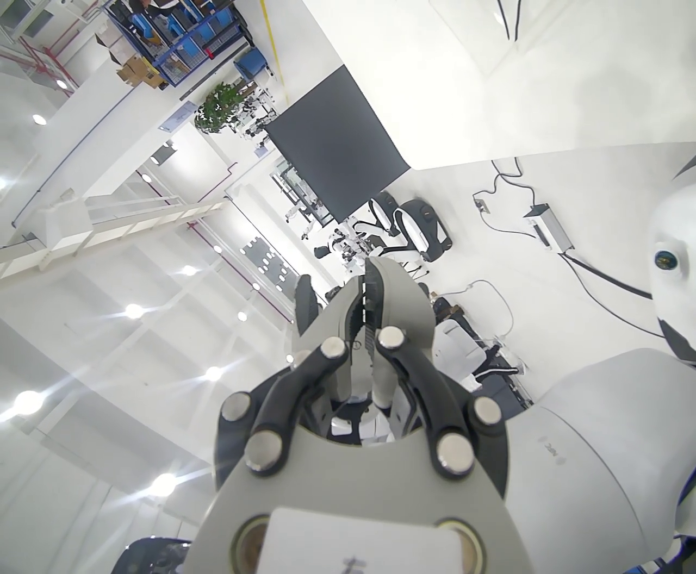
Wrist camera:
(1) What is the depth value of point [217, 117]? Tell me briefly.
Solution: In camera coordinates, point [217, 117] has a depth of 452.4cm.
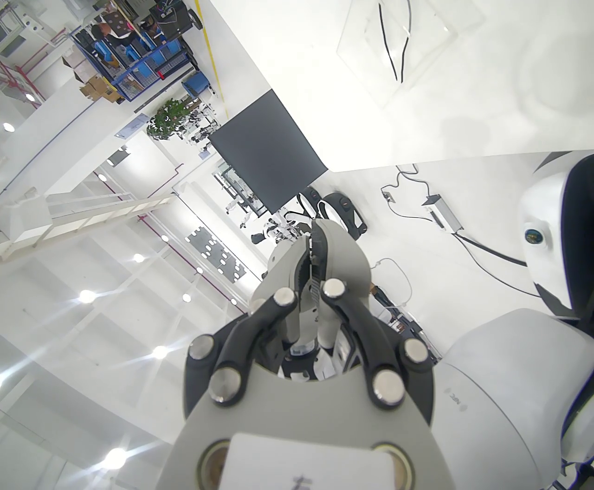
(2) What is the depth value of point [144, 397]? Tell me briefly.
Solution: In camera coordinates, point [144, 397] has a depth of 340.8cm.
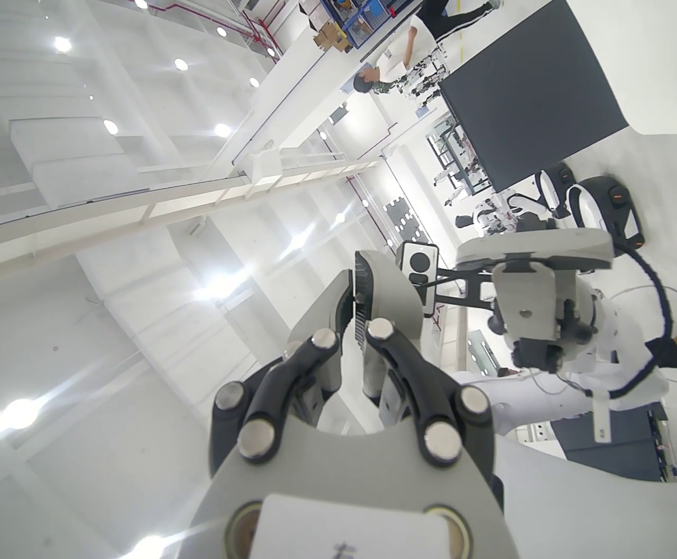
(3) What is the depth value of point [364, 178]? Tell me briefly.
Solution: In camera coordinates, point [364, 178] has a depth of 744.9cm.
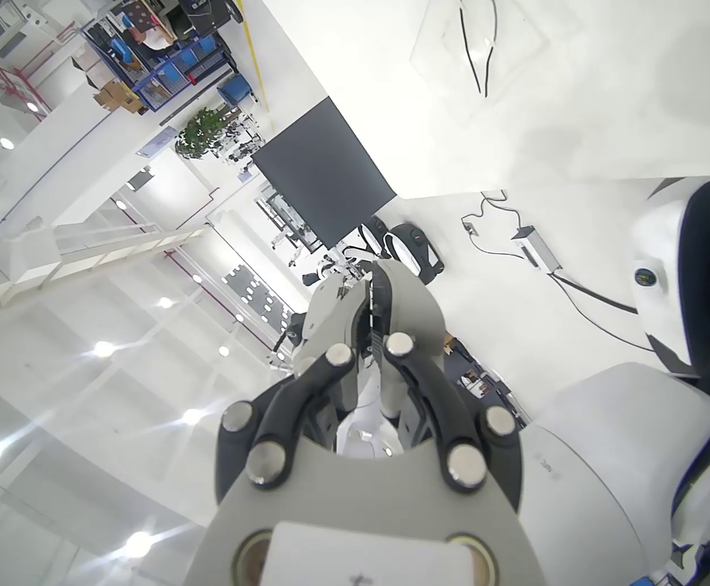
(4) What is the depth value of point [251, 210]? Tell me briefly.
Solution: In camera coordinates, point [251, 210] has a depth of 606.4cm.
